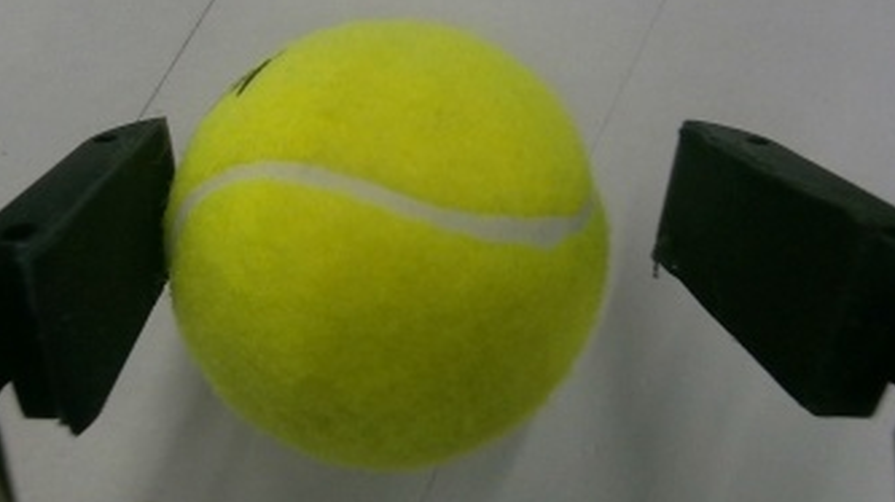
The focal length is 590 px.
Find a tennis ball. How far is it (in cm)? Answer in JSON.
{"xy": [385, 218], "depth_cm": 6.3}
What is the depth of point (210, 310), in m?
0.069
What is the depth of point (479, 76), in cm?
7.2
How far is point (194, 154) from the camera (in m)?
0.068
